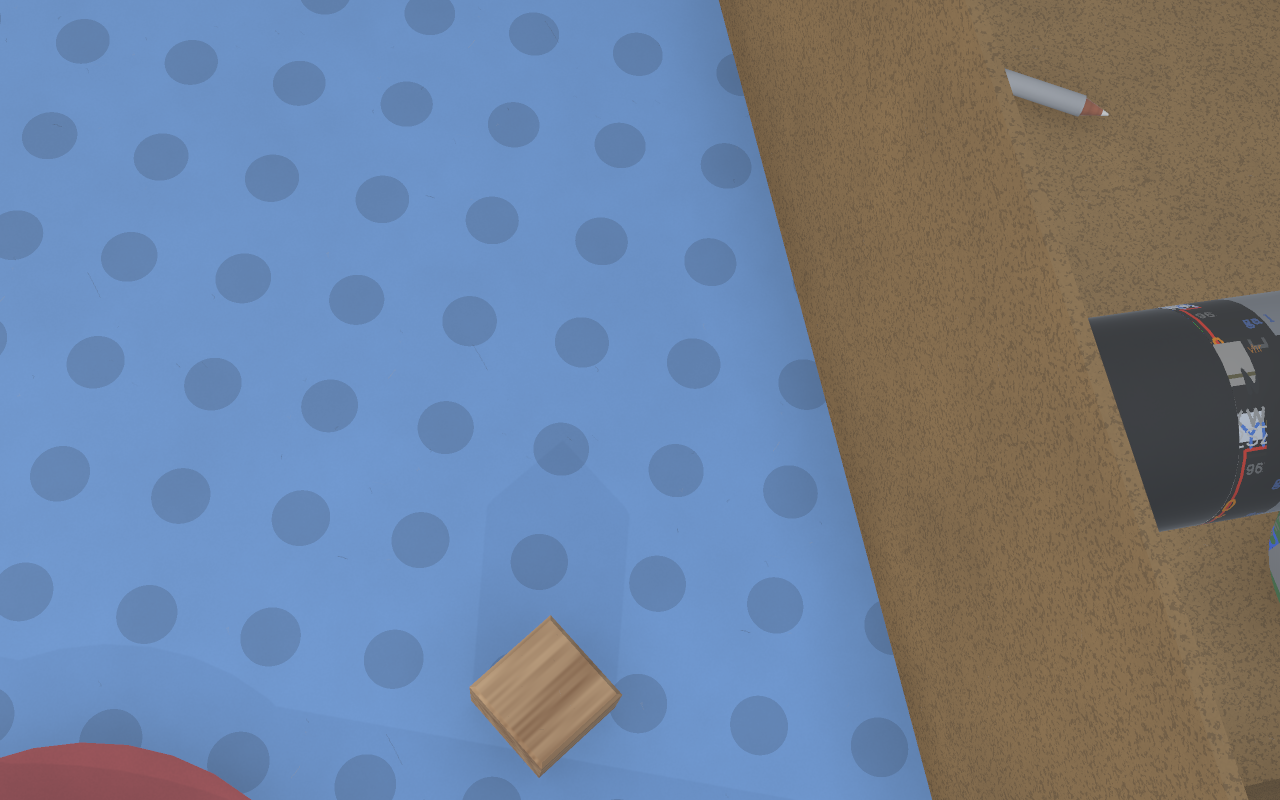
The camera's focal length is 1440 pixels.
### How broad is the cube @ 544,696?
39 mm

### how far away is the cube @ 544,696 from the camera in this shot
497 mm

